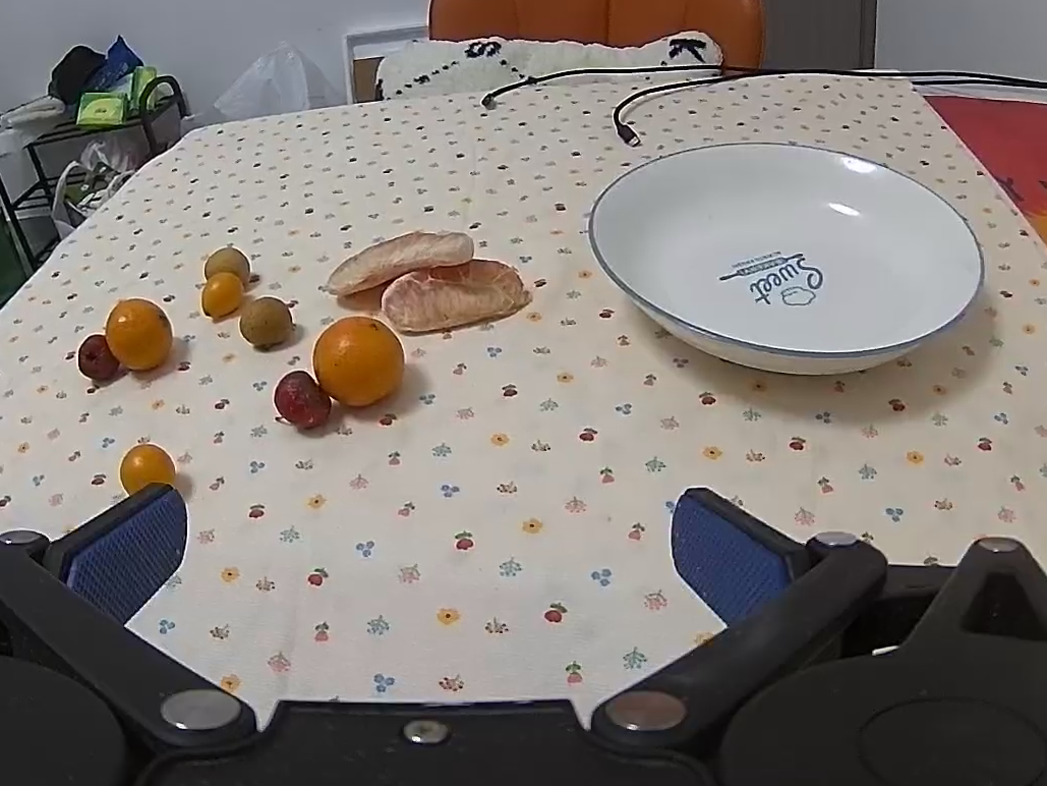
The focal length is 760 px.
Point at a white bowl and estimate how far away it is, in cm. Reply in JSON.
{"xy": [773, 256], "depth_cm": 39.0}
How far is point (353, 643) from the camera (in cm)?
24.7
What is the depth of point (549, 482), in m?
0.30
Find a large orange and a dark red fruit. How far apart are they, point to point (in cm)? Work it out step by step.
Large orange: at (355, 351), depth ~ 33.7 cm
Dark red fruit: at (299, 398), depth ~ 33.5 cm
Offset in the image plane ~ 3.3 cm
Depth offset = 33.7 - 33.5 = 0.2 cm
Straight-line distance = sqrt(offset in the image plane**2 + depth offset**2) = sqrt(3.3**2 + 0.2**2) = 3.3 cm
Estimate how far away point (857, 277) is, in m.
0.36
